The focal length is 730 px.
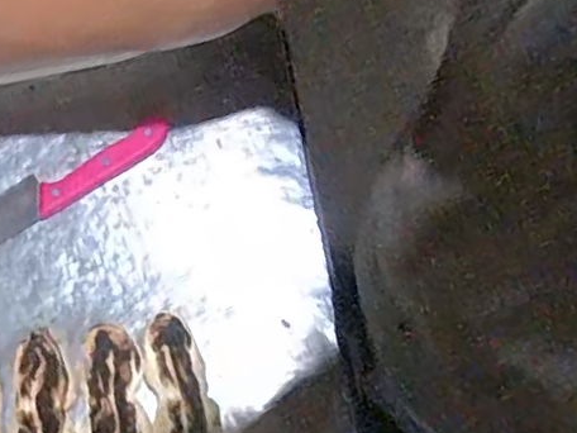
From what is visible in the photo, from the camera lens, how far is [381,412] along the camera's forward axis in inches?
19.52

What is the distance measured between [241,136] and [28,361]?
23.7 centimetres

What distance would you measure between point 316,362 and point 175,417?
108mm

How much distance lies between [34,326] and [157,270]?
98 mm

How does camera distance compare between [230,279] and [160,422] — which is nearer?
[160,422]

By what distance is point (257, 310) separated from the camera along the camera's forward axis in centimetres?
54.0

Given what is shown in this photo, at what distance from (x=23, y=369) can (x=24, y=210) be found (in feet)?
0.423

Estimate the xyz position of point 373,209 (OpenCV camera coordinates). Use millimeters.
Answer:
(62, -5, 544)

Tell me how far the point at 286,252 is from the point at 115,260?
13.0 centimetres

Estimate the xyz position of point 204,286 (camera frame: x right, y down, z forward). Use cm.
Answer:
(-6.3, 5.3, 54.5)

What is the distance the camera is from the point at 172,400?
0.490m

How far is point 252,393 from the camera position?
513 mm

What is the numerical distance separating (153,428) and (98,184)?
0.194 meters

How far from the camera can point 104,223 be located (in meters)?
0.557

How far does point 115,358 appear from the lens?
0.497 m

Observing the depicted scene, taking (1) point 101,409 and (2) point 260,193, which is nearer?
(1) point 101,409

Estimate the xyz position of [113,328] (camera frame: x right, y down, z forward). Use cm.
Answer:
(-12.3, 7.8, 50.4)

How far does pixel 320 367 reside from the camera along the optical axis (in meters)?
0.523

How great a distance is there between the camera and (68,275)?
54.1cm

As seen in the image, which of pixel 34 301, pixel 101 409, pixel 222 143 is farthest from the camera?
pixel 222 143

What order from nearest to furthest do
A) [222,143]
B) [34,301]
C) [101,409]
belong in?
[101,409] < [34,301] < [222,143]

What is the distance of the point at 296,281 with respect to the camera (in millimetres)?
549

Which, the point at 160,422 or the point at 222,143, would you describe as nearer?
the point at 160,422
